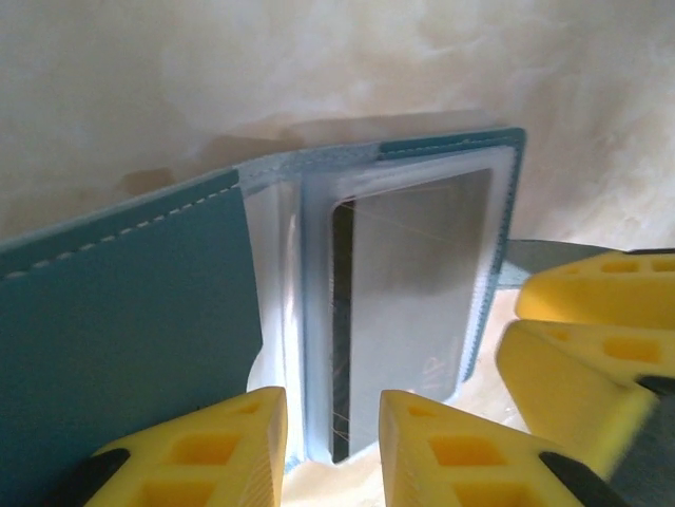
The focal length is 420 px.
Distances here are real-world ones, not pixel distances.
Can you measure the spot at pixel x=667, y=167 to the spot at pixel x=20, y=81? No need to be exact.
approx. 27 centimeters
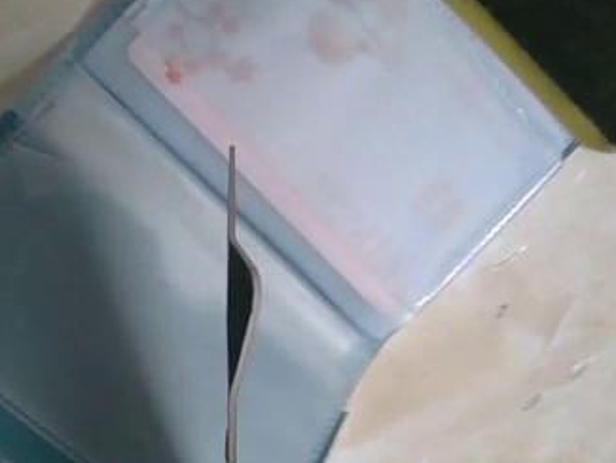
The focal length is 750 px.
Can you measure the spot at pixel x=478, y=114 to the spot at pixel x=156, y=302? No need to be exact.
approx. 9 centimeters
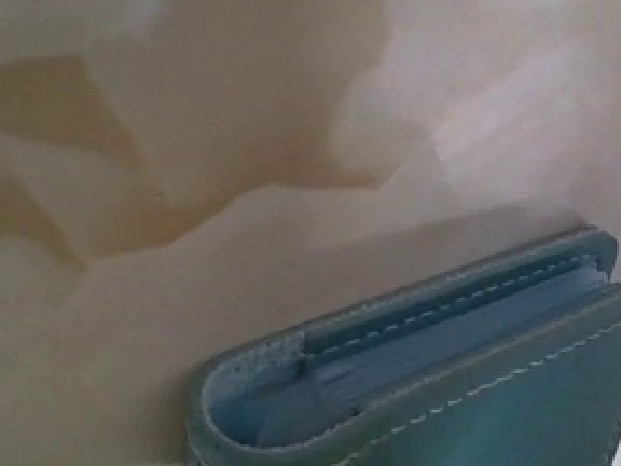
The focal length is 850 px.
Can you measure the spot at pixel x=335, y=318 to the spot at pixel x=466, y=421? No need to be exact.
approx. 2 centimeters
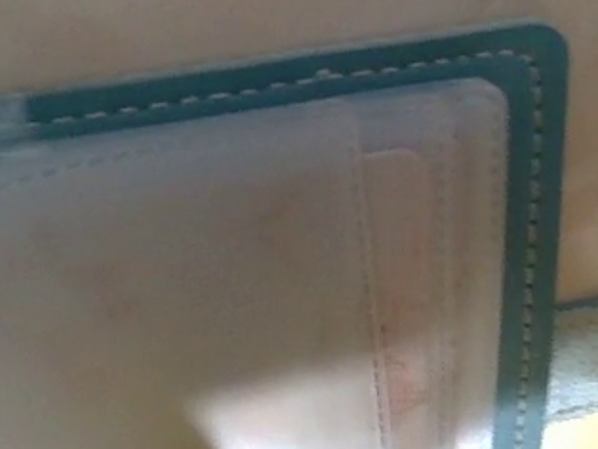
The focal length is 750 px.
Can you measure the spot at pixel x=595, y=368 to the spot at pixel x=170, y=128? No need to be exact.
approx. 7 centimeters
